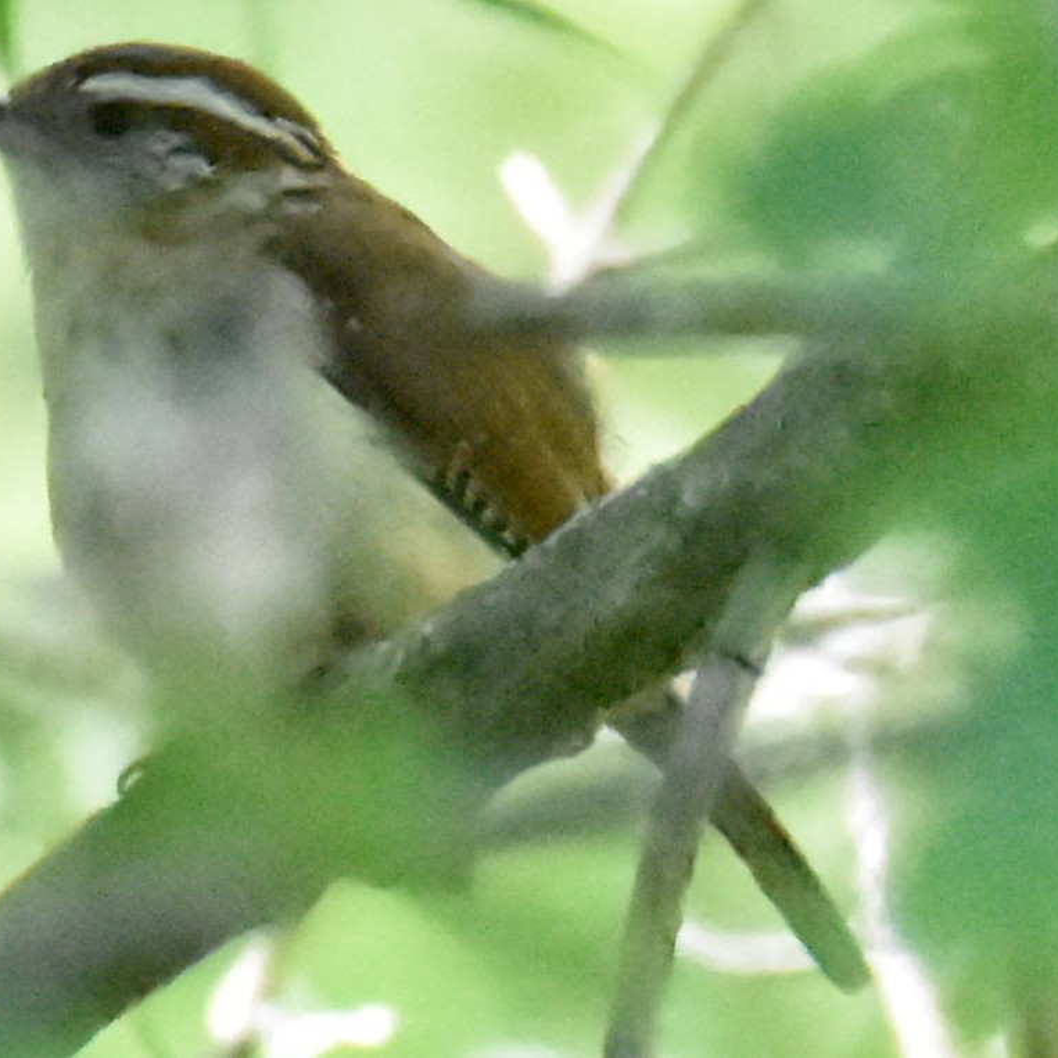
Ignore everything else; how wide is the bird? Give it in centimeters. Return JSON.
Answer: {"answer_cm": 5.0}
Give me the longest visible dimension of the bird. Give it in centimeters. Return JSON.
Answer: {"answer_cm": 12.2}
How far from the camera would you say the bird is? Give it in centimeters. Return JSON.
Answer: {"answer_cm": 32.5}
